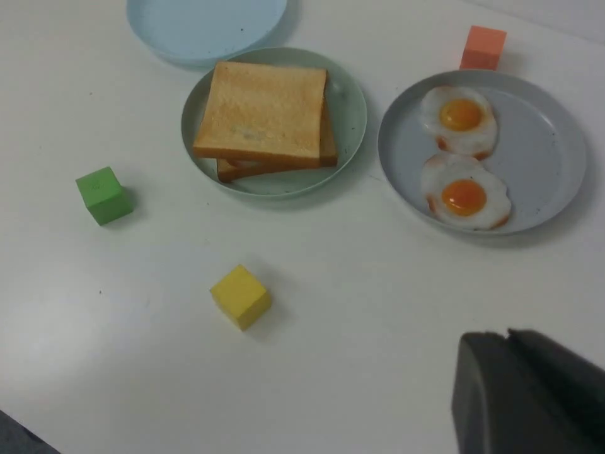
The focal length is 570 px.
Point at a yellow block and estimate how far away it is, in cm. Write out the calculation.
Pixel: (239, 294)
Edges: (223, 278), (259, 316)
Size in pixels = √((259 − 223)² + (316 − 278)²) = 52 px
Real size ≈ 4.4 cm
Depth = focal length × real size ÷ size in pixels = 570 × 4.4 ÷ 52 = 48.2 cm
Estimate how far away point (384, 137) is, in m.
0.554
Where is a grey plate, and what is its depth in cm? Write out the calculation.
Pixel: (536, 161)
Edges: (381, 127), (582, 177)
Size in pixels = √((582 − 381)² + (177 − 127)²) = 207 px
Real size ≈ 18.4 cm
Depth = focal length × real size ÷ size in pixels = 570 × 18.4 ÷ 207 = 50.7 cm
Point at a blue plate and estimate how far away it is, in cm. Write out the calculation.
Pixel: (195, 32)
Edges: (134, 33), (270, 33)
Size in pixels = 270 − 134 = 136 px
Real size ≈ 15.4 cm
Depth = focal length × real size ÷ size in pixels = 570 × 15.4 ÷ 136 = 64.5 cm
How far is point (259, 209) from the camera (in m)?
0.543
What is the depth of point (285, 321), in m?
0.489
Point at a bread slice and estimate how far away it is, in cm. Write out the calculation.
Pixel: (259, 127)
Edges: (205, 109), (320, 118)
Size in pixels = √((320 − 205)² + (118 − 109)²) = 115 px
Real size ≈ 10.9 cm
Depth = focal length × real size ÷ size in pixels = 570 × 10.9 ÷ 115 = 54.0 cm
